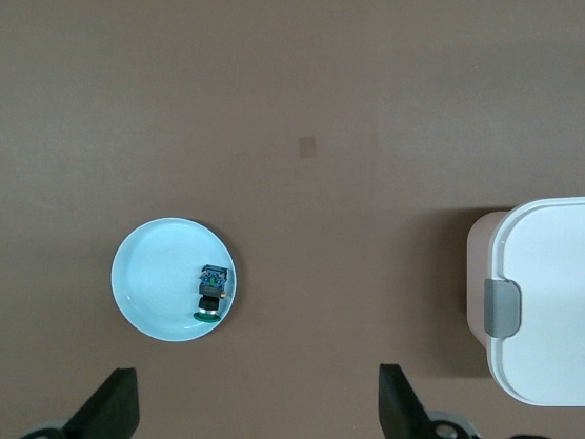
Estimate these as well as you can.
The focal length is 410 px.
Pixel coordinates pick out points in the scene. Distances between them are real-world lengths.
Find the distance between point <9, 236> and point <116, 45>.
~0.329 m
Work out how far point <569, 56> is from point <11, 195>.
~0.838 m
From the camera, how far is point <569, 56>?
~0.574 m
